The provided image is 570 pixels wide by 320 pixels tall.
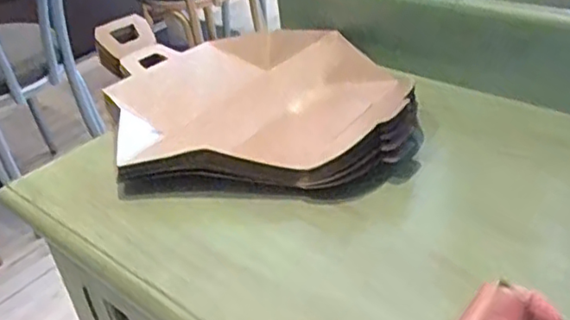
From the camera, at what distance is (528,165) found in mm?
541

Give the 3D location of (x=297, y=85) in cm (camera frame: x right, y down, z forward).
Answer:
(1.5, -8.7, 74.2)

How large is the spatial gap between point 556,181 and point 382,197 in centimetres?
14.3

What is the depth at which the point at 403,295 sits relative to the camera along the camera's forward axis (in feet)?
1.529

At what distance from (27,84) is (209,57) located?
1.049 m

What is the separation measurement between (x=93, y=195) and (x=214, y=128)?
15.8 centimetres

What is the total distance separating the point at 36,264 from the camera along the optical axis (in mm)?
1740

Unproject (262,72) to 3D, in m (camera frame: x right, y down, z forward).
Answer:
(-0.027, -0.107, 0.766)

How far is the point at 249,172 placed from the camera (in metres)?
0.580

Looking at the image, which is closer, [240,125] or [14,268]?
[240,125]

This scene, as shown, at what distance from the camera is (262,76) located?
2.499 ft

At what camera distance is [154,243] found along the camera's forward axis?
1.776 feet

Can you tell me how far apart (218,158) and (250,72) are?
21.4 cm

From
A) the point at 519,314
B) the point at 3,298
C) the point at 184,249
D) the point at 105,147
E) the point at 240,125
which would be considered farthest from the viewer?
the point at 3,298

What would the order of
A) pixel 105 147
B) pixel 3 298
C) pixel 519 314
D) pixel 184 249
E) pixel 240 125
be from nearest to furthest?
pixel 519 314
pixel 184 249
pixel 105 147
pixel 240 125
pixel 3 298

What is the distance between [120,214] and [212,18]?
2205 mm

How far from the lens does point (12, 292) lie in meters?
1.700

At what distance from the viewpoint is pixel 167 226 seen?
1.817 ft

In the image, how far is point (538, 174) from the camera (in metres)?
0.532

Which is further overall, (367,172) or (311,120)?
(311,120)

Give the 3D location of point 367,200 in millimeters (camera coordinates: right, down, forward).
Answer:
(73, 36, 559)

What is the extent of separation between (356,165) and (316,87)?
200mm

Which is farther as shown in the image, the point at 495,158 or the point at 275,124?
the point at 275,124
